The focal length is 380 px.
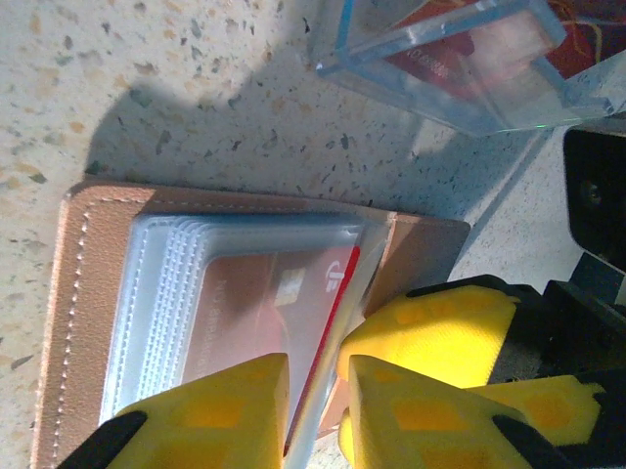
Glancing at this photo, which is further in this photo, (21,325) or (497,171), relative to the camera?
(497,171)

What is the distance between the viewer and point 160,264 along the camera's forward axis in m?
0.075

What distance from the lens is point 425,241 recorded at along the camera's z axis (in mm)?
155

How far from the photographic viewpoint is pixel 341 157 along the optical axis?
4.51 inches

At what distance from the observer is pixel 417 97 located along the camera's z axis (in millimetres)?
124

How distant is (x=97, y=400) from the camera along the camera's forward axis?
8.3 centimetres

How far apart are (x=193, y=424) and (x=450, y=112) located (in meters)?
0.132

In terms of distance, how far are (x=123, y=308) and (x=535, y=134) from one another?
0.755 feet

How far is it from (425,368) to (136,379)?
0.095 meters

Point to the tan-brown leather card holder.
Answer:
(89, 323)

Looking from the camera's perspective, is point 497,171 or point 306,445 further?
point 497,171

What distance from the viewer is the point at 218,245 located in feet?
0.260

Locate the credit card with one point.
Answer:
(265, 313)

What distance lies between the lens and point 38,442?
8.0cm

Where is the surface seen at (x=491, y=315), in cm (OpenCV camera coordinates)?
(6.1, 2.8, 13.0)

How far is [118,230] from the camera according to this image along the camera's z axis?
0.071 meters

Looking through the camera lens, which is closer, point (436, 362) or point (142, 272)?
point (142, 272)

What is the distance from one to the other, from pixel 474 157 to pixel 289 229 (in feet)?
0.403

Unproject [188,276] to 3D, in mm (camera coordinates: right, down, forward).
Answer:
(-26, 9, 78)
